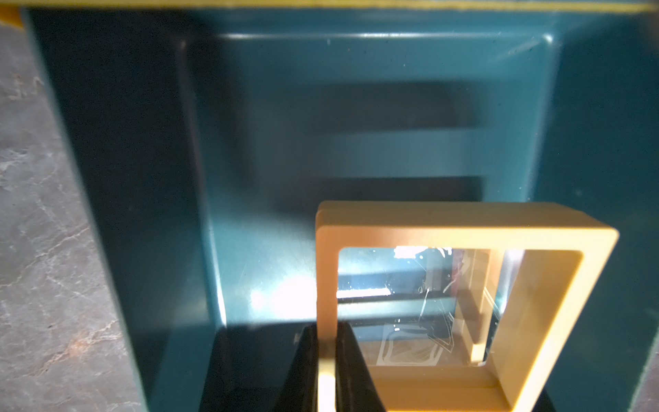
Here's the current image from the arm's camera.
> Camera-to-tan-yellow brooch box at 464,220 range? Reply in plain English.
The camera is separated from the tan-yellow brooch box at 464,220 by 0.071 meters.
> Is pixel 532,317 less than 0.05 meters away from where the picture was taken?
no
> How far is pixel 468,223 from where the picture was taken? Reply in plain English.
The distance between the lens and pixel 468,223 is 0.069 meters.
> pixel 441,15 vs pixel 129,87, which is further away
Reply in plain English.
Between pixel 441,15 and pixel 129,87, the one lying at greater depth is pixel 441,15.
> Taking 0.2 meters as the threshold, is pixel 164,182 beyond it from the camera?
no
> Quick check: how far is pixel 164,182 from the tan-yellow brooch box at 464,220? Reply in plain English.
The distance from pixel 164,182 to the tan-yellow brooch box at 464,220 is 0.110 meters.
